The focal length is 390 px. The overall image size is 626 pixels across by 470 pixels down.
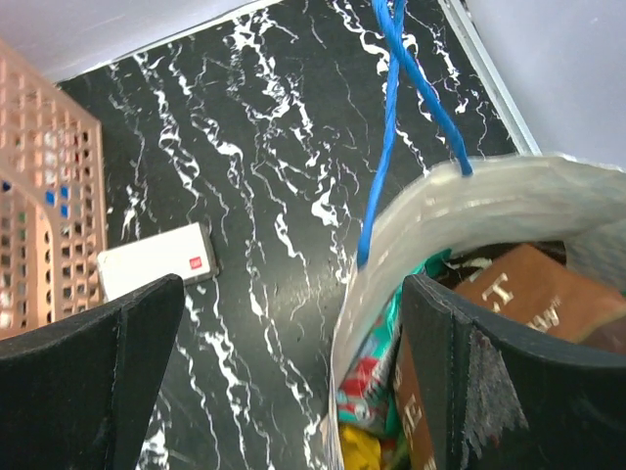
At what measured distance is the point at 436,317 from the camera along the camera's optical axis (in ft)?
0.36

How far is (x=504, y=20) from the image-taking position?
18.26 inches

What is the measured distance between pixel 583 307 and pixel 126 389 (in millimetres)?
185

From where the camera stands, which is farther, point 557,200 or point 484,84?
point 484,84

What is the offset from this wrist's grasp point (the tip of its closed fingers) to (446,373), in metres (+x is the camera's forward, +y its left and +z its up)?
(-0.047, -0.044, -0.019)

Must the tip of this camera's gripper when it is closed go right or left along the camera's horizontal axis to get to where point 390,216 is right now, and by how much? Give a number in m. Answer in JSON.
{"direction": "right", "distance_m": 0.045}

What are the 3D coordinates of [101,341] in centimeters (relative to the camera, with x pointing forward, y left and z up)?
(8.6, 4.8, -2.3)

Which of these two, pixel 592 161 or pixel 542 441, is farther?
pixel 592 161

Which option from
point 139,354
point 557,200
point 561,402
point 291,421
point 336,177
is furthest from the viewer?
point 336,177

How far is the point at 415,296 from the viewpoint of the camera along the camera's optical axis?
131mm

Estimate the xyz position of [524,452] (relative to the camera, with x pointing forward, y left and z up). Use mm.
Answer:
(70, -39, -40)

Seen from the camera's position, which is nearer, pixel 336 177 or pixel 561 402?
pixel 561 402

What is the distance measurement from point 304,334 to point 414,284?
294 mm

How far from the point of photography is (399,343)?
28.9 centimetres

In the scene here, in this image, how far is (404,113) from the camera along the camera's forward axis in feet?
1.50

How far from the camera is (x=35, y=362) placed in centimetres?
6.4

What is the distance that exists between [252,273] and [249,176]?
11.4cm

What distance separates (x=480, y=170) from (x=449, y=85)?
327mm

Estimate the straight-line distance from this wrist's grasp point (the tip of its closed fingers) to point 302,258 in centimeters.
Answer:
27.9

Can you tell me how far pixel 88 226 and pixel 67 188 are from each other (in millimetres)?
47

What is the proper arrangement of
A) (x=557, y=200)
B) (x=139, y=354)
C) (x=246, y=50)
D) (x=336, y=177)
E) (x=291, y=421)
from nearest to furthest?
(x=139, y=354)
(x=557, y=200)
(x=291, y=421)
(x=336, y=177)
(x=246, y=50)

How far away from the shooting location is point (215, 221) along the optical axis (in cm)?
44.3

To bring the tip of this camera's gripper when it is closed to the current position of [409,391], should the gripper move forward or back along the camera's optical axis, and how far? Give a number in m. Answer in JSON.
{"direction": "forward", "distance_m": 0.100}

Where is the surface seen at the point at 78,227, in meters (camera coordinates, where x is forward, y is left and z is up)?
(0.410, 0.252, 0.012)

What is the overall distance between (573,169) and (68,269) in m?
0.42

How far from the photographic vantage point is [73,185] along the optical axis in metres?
0.40

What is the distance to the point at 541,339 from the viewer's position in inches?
3.17
